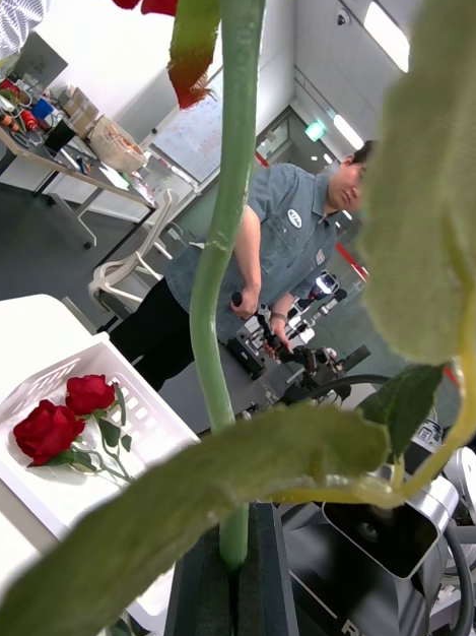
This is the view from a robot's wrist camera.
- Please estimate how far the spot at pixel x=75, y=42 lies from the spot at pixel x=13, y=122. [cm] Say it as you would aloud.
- one hundred centimetres
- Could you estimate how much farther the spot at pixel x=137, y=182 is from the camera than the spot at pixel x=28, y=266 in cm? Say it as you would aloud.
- fifty-one centimetres
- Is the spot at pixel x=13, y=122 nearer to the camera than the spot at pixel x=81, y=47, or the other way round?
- the spot at pixel x=13, y=122
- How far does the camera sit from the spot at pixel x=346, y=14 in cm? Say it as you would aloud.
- three hundred forty-seven centimetres
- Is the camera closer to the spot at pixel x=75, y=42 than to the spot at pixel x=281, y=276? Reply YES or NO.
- NO
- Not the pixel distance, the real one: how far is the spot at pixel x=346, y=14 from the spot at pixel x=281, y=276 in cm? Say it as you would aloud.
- three hundred thirty-six centimetres
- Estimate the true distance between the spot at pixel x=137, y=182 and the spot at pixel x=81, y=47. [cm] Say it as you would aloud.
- eighty-seven centimetres
